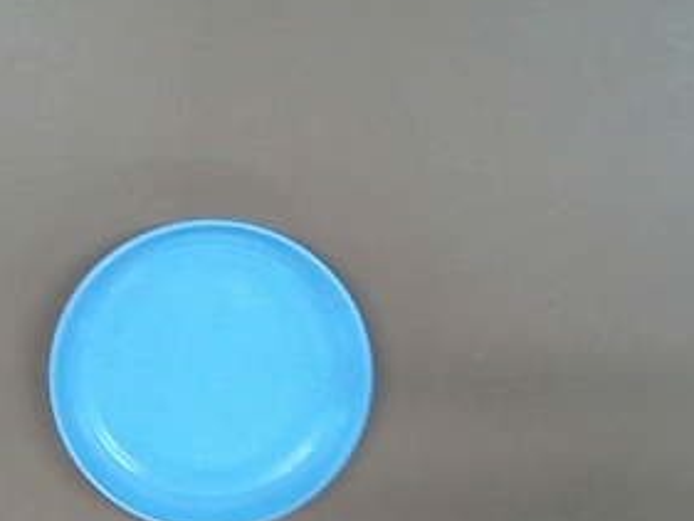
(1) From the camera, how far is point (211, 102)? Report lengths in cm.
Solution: 58.8 cm
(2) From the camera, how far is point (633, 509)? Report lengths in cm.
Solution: 65.9 cm
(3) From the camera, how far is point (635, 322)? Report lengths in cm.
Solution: 64.4 cm
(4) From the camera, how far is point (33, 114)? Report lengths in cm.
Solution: 57.3 cm
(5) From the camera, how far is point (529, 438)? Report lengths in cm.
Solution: 64.2 cm
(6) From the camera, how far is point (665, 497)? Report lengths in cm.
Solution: 66.2 cm
